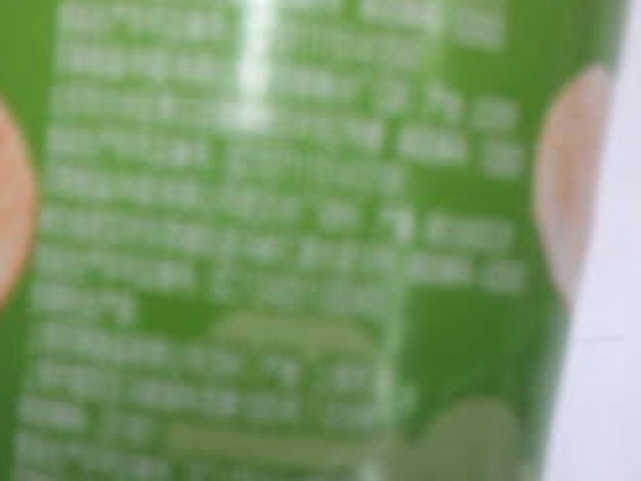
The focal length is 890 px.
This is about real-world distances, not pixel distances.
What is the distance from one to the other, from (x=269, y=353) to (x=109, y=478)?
12 mm

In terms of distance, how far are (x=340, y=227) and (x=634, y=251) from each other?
20.1cm

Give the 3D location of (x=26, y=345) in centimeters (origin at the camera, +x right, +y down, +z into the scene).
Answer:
(-1.7, 0.6, 5.2)

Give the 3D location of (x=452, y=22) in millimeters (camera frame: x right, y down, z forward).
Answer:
(7, -12, 52)

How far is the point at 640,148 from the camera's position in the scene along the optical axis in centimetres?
23.9

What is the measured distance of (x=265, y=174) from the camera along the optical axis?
1.94 inches

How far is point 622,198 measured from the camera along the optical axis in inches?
9.38

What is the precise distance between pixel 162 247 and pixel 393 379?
15 mm

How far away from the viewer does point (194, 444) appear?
5.0 cm

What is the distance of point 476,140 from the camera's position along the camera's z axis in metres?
0.05

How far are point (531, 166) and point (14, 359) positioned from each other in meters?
0.03

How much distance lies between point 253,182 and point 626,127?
20.9 centimetres

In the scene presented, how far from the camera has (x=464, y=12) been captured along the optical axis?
2.05 inches

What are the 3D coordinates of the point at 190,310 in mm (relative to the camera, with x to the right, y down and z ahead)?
(-7, 4, 50)

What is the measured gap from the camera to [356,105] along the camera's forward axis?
50 millimetres

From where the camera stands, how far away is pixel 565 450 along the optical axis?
0.23 m

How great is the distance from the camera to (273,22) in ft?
0.16
